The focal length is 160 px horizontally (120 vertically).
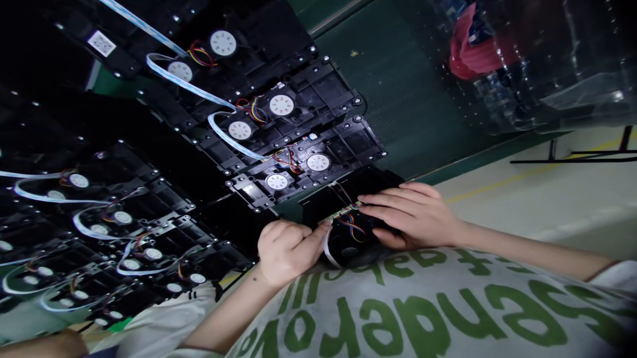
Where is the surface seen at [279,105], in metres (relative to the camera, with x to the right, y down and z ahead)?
(-0.045, -0.094, 0.154)

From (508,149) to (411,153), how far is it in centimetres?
18.5

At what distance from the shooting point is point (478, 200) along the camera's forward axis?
3.635 feet

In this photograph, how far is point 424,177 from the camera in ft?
1.113

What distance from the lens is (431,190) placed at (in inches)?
7.01

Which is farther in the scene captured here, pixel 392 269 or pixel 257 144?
pixel 257 144

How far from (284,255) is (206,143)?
201mm

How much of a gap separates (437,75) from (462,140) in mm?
167

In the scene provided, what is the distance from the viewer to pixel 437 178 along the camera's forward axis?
1.112 ft

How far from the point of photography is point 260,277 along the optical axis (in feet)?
0.607

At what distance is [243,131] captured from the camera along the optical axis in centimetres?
16.5

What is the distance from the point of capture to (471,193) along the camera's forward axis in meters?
1.097

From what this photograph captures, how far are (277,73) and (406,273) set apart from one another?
281 mm

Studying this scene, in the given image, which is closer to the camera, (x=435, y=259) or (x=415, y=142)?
(x=435, y=259)

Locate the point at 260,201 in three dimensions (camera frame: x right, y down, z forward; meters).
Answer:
(-0.092, 0.042, 0.227)

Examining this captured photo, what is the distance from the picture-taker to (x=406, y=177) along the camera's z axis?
0.343 meters

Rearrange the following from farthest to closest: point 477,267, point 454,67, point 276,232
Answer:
point 454,67 → point 276,232 → point 477,267

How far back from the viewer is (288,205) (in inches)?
15.83

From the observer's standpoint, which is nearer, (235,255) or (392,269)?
(392,269)

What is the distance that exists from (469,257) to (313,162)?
0.174 m

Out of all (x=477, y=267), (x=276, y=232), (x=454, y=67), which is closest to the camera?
(x=477, y=267)

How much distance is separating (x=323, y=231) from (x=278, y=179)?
99 mm

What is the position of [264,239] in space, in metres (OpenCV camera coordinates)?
(-0.071, 0.093, 0.183)
